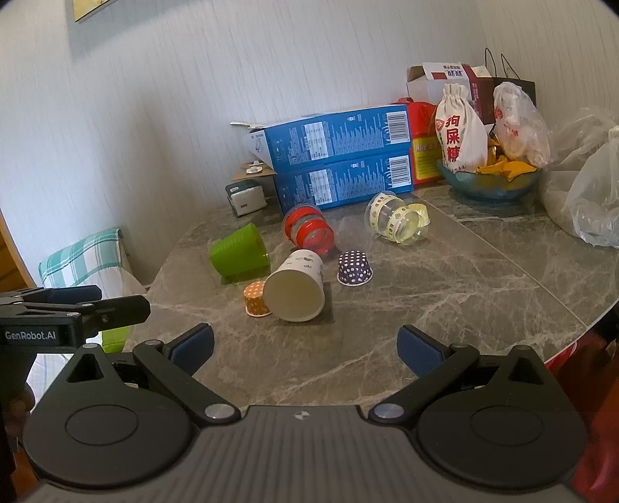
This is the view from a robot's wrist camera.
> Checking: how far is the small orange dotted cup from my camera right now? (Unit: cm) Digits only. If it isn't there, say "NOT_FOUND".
35.7
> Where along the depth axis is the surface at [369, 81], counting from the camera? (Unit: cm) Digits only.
74.7
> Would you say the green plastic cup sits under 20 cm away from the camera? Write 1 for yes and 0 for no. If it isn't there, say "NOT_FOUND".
0
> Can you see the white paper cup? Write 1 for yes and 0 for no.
1
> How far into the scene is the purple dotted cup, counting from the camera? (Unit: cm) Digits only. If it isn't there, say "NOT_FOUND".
37.3
